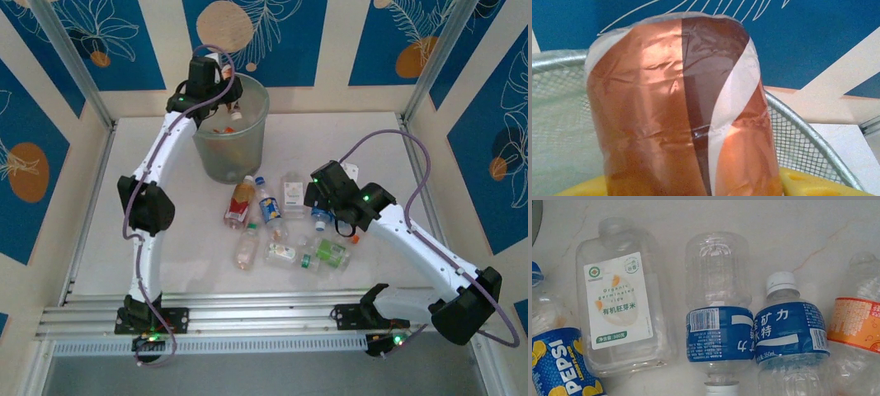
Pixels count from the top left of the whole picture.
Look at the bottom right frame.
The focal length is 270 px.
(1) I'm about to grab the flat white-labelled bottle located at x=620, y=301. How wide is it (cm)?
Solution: 8.7 centimetres
